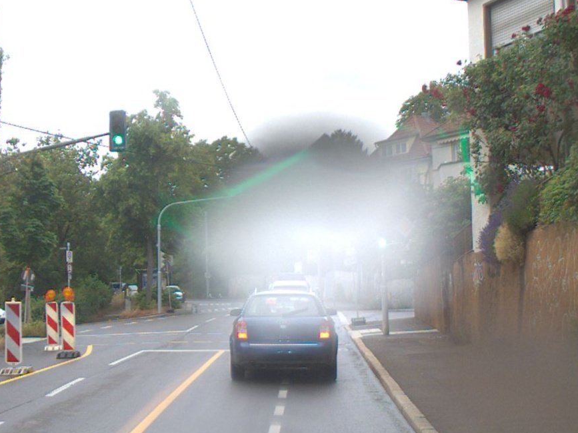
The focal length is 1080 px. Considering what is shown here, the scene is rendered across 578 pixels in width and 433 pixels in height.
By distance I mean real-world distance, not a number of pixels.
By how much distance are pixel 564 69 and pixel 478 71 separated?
81.9 inches

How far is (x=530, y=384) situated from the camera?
14.8 metres

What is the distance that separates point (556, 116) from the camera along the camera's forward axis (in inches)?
806

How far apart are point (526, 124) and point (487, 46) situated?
302 cm

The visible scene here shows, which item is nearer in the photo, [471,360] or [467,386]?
[467,386]

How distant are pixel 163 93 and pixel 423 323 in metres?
32.8

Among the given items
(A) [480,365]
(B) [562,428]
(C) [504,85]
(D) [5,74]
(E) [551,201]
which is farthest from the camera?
(D) [5,74]

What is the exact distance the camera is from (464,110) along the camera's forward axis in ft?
73.0

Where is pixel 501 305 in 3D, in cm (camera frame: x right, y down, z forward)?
(397, 160, 2048)

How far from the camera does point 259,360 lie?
16208mm

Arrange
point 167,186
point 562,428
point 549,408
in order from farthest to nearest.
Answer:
1. point 167,186
2. point 549,408
3. point 562,428

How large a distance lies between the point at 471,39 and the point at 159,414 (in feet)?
41.4

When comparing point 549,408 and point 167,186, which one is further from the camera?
point 167,186

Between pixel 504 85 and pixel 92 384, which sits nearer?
pixel 92 384

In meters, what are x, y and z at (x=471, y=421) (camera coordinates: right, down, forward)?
(1.92, 2.06, 11.45)

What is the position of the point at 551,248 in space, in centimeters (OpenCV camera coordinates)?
(395, 48, 1668)

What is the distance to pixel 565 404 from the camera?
12.5 m

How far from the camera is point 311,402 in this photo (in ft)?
46.7

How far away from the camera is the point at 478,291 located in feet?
73.4

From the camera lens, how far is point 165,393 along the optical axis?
15848 millimetres

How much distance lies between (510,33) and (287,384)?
9.06 meters

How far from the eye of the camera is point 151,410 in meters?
13.4

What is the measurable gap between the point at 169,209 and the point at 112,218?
21.5ft
